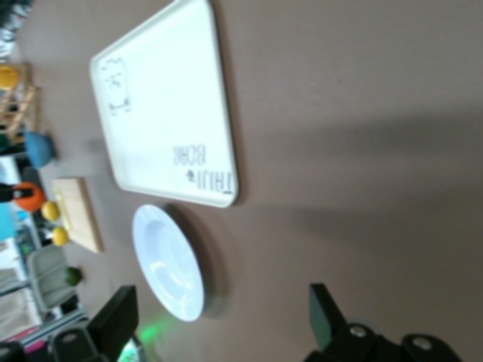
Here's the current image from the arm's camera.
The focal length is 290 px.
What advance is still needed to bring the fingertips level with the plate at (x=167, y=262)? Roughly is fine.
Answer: 0.39 meters in the pointing direction.
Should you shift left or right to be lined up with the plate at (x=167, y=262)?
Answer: It's left for the plate at (x=167, y=262).
